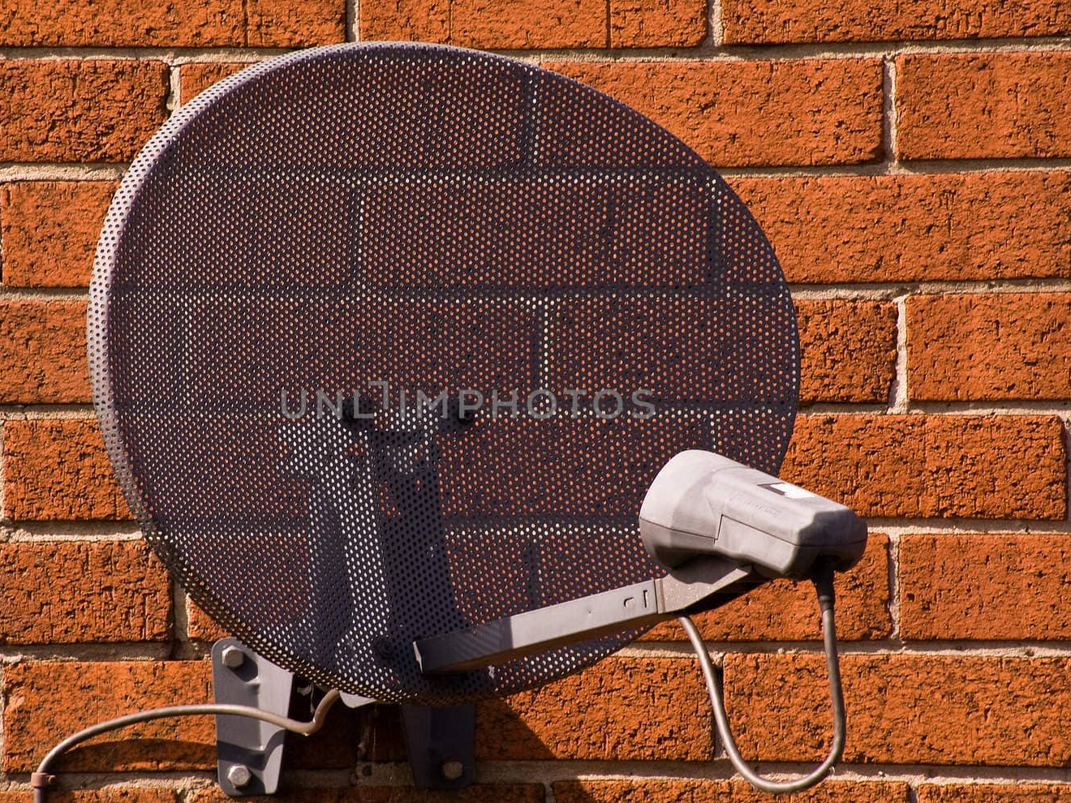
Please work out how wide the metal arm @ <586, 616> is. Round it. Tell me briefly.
2 centimetres or so.
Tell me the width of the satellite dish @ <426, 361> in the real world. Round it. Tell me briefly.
40 centimetres or so.
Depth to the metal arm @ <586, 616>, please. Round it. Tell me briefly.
88 centimetres.
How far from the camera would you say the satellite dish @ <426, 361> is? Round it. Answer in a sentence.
It's 99 centimetres away.
